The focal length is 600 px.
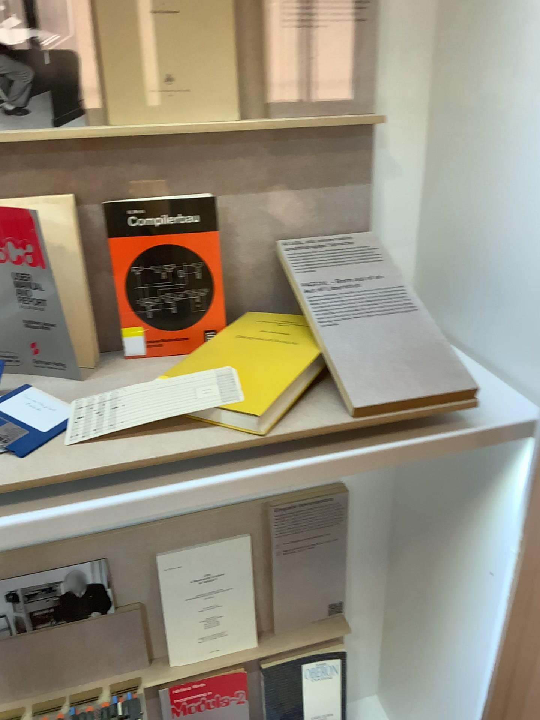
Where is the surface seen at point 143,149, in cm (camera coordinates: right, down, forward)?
(-16, -26, 76)

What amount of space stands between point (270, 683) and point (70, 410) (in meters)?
0.83

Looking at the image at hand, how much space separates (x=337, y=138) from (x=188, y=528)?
27.4 inches

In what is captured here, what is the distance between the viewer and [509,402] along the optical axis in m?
0.73

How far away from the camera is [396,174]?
90 cm

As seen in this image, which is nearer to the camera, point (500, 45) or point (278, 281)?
point (500, 45)

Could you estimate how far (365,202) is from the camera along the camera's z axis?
0.88m

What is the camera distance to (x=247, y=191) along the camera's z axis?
79 cm

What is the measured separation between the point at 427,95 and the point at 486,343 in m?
0.36

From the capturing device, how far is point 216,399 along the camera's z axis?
2.07ft

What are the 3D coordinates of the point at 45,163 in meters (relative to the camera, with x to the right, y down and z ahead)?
(-0.27, -0.23, 0.73)

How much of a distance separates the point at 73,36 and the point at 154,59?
0.10 meters

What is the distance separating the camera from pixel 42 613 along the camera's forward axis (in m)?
1.02

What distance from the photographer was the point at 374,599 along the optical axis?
129 cm

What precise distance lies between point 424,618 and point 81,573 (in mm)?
623

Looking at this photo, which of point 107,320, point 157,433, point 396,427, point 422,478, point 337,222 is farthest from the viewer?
point 422,478

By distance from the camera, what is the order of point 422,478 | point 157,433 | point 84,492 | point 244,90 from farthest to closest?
point 422,478 → point 244,90 → point 157,433 → point 84,492

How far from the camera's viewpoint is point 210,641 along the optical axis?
3.71 ft

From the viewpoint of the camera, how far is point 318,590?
3.86 feet

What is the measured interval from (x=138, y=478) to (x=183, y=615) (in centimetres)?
60

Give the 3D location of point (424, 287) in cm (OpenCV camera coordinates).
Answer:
(24, -10, 94)

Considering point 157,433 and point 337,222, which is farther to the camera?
point 337,222
